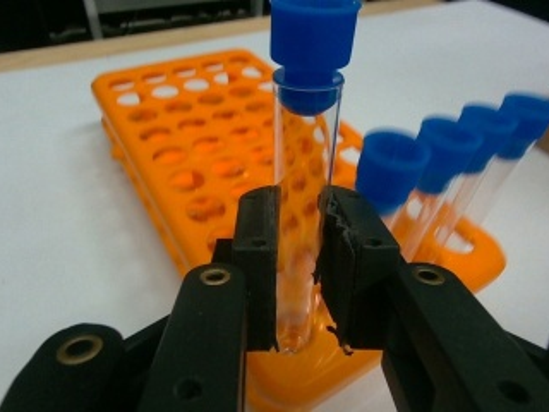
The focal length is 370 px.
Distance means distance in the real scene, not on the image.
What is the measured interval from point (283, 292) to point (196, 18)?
2372mm

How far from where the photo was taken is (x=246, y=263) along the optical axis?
77 millimetres

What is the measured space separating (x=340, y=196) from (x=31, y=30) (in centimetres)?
176.5

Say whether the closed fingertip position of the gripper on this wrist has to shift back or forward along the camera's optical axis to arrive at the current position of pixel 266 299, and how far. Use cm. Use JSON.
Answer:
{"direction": "back", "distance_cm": 3.3}

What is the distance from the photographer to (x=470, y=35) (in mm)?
505

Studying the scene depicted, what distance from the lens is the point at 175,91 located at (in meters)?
0.256

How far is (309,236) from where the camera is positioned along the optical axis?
0.080 metres

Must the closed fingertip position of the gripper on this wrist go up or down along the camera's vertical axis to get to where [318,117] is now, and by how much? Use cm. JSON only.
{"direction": "up", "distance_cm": 2.3}

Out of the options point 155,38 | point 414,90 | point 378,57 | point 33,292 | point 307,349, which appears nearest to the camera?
point 307,349

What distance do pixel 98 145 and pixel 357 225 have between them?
252mm

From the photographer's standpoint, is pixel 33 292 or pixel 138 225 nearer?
pixel 33 292

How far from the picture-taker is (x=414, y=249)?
0.123 metres

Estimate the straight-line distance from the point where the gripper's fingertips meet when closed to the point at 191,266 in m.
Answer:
0.059

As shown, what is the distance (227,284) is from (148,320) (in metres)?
0.130

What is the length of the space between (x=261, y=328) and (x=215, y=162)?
0.128 m

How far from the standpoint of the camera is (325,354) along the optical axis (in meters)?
0.125

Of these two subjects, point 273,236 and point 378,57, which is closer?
point 273,236

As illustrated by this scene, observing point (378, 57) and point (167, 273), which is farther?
point (378, 57)

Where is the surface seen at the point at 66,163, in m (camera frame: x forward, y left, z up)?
(0.258, 0.147, 0.030)

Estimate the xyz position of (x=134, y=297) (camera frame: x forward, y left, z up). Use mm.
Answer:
(189, 72, -47)

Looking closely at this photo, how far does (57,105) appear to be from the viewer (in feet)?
1.016

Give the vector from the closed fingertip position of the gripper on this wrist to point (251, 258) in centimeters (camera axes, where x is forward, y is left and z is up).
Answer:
(-3.7, 1.1, -0.3)

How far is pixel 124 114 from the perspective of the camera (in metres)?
0.222

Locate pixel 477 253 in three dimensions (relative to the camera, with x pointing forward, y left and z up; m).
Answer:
(0.164, -0.088, -0.021)

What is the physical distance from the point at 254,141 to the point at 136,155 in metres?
0.065

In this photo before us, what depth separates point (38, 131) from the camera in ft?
0.927

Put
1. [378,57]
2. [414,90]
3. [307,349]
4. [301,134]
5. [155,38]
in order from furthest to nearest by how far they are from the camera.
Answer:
[155,38], [378,57], [414,90], [307,349], [301,134]
